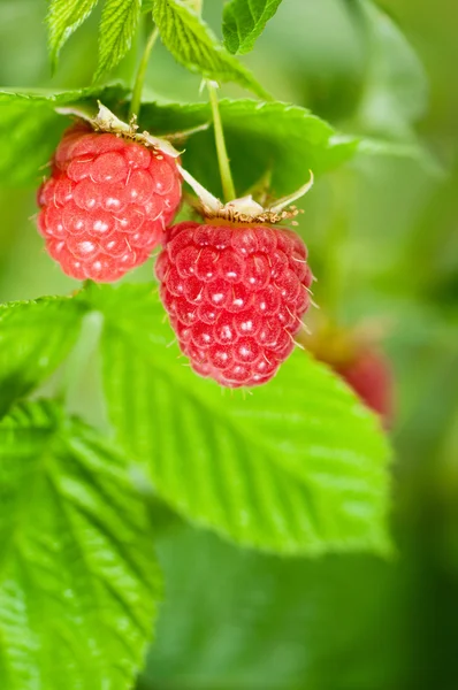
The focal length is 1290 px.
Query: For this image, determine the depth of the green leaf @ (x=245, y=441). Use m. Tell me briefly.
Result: The estimated depth of the green leaf @ (x=245, y=441) from the camera is 0.171 m.
